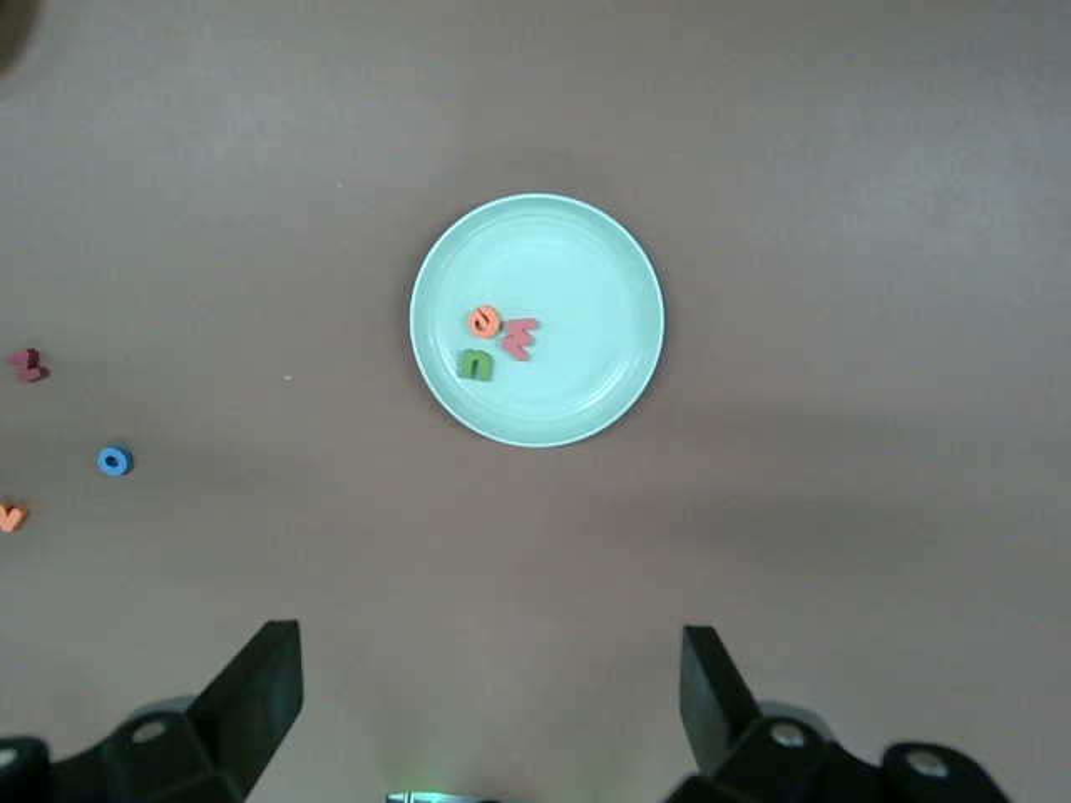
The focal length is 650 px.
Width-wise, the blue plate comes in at 8 inches.
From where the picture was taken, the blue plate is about 20 inches away.
